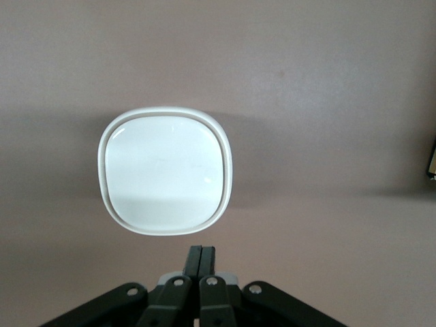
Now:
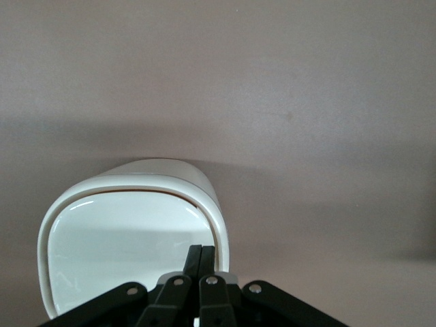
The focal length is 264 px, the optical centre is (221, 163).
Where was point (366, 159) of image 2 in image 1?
[346, 109]
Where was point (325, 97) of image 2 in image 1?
[311, 57]
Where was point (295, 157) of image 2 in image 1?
[286, 108]
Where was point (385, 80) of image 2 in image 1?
[362, 42]
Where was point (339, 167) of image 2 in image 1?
[323, 116]
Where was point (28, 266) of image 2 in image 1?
[72, 199]
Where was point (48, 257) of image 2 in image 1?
[104, 164]
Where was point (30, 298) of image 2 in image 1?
[75, 225]
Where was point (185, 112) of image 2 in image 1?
[196, 70]
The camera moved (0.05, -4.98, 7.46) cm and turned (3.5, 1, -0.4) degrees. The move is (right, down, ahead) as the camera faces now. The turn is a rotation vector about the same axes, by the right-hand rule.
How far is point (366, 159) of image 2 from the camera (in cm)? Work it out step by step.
Match in image 1: (346, 109)
Lens distortion: small
Without the rotation = (346, 109) rotated by (-3.5, -1, 0.4) degrees = (339, 127)
Parallax in y = 127 - 159 = -32 px
Pixels from centre = 127 - 163 = -36 px
Depth = (focal length * move down - pixels from centre * move ahead) / parallax = (264 * (-4.98) - (-36) * 7.46) / (-32) = (-1314.72 - (-268.56)) / (-32) = -1046.16 / (-32) = 32.7 cm
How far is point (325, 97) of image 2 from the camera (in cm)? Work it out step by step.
Match in image 1: (311, 57)
Lens distortion: small
Without the rotation = (311, 57) rotated by (-3.5, -1, 0.4) degrees = (305, 76)
Parallax in y = 76 - 97 = -21 px
Pixels from centre = 76 - 163 = -87 px
Depth = (focal length * move down - pixels from centre * move ahead) / parallax = (264 * (-4.98) - (-87) * 7.46) / (-21) = (-1314.72 - (-649.02)) / (-21) = -665.7 / (-21) = 31.7 cm
